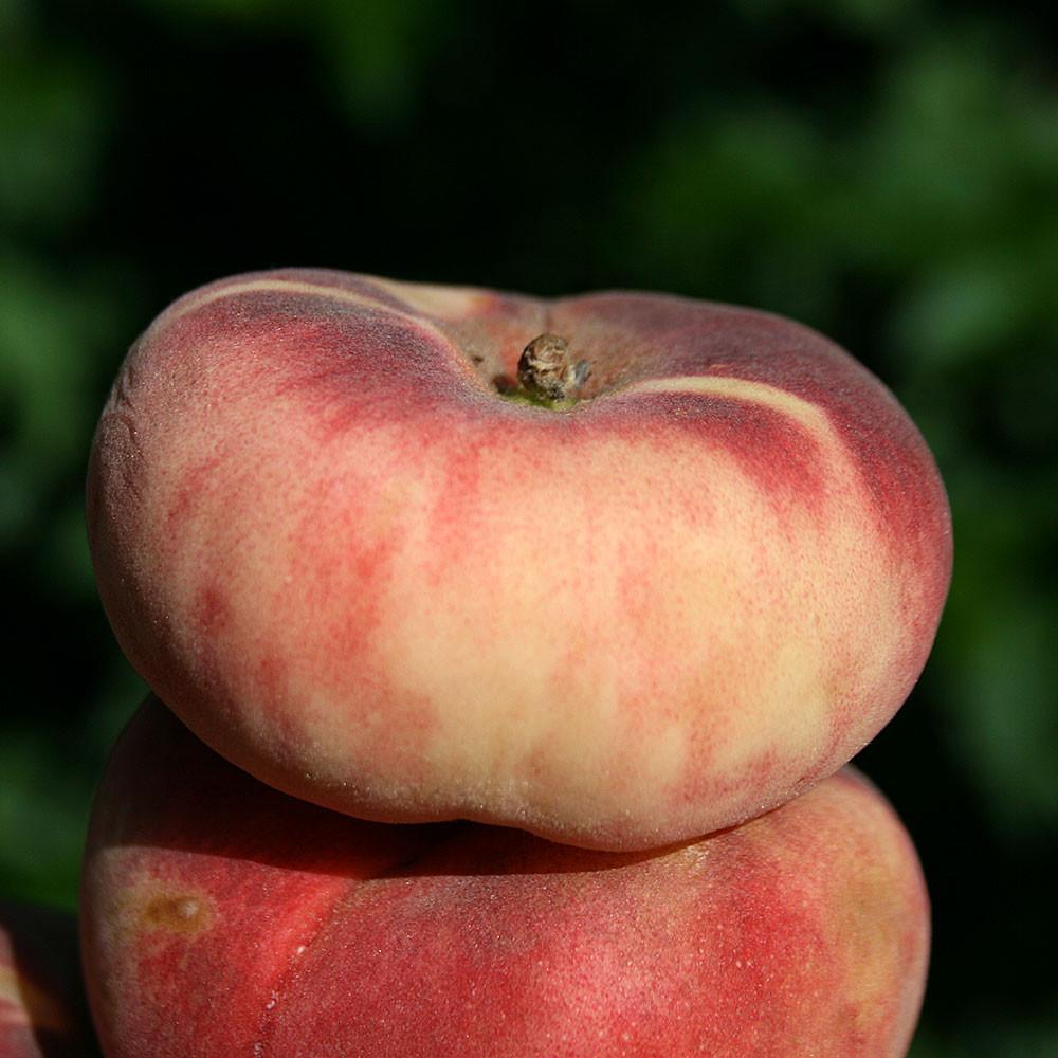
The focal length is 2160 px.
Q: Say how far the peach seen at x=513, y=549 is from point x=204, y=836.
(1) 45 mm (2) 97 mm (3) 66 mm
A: (1) 45 mm
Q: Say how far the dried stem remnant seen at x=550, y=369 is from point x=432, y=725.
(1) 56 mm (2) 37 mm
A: (2) 37 mm
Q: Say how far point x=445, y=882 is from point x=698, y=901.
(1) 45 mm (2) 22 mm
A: (2) 22 mm
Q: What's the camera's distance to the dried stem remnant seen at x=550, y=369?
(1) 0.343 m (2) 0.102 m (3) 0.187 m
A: (3) 0.187 m
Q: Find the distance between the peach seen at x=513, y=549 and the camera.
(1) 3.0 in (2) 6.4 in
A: (2) 6.4 in
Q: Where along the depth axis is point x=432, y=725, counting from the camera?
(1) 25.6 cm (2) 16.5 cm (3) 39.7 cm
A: (2) 16.5 cm
